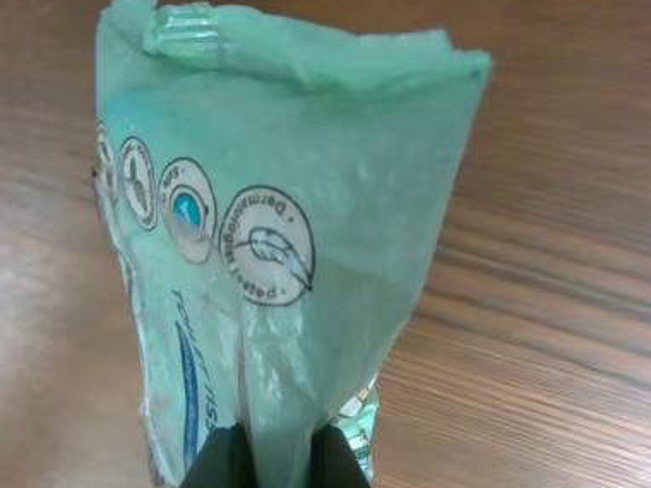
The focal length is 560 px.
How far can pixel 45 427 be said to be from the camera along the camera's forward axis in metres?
0.237

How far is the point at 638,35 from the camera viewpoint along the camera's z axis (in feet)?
0.459

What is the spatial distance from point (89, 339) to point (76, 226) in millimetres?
47

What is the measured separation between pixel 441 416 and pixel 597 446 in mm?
45

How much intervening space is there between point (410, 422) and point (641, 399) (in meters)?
0.067

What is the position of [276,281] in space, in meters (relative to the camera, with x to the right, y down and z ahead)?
(-0.008, 0.006, 0.085)

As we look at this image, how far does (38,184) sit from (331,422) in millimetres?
162

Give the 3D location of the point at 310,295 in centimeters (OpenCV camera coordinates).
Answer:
(-0.2, 0.8, 8.5)

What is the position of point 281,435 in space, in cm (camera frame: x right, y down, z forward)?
(-0.7, 2.9, 8.4)

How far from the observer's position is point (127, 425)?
223 millimetres

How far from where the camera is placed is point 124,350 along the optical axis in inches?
8.32

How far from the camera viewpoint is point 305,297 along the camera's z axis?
0.085 metres

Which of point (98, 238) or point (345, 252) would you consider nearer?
point (345, 252)

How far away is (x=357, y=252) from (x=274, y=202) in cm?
1.5

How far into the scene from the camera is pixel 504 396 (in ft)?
0.576

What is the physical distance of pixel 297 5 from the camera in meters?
0.157

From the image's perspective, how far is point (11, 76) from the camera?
18.8 centimetres

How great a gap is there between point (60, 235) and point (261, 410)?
0.502 ft

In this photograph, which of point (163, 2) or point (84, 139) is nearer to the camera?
point (163, 2)

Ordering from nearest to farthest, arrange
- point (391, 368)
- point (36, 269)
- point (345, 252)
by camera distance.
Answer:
1. point (345, 252)
2. point (391, 368)
3. point (36, 269)

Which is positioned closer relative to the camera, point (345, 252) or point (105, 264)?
point (345, 252)

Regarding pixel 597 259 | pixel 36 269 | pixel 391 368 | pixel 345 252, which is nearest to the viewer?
pixel 345 252

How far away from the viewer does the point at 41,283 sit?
8.37 inches
